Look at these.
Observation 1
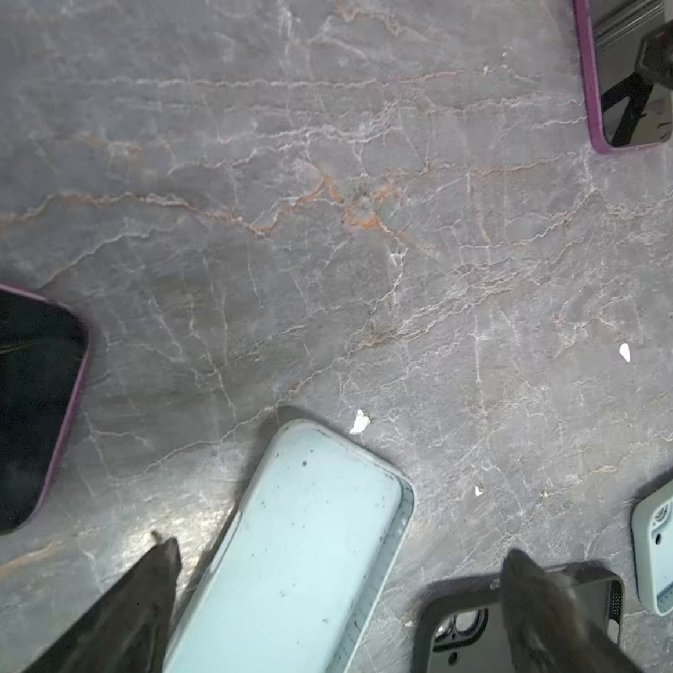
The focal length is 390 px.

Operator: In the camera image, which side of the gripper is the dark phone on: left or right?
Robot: right
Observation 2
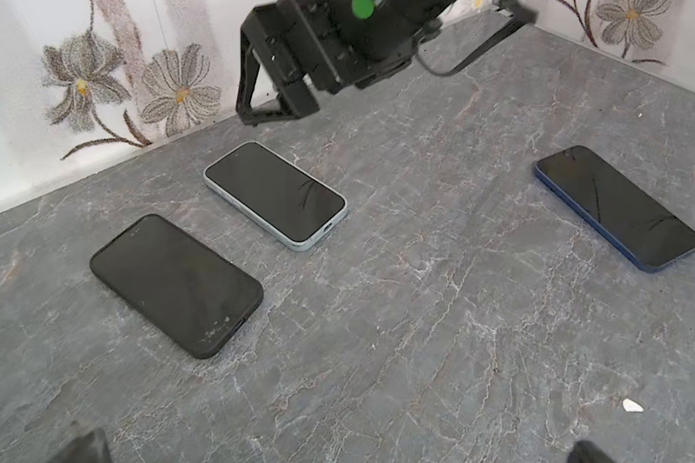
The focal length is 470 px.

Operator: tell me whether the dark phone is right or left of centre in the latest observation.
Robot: right
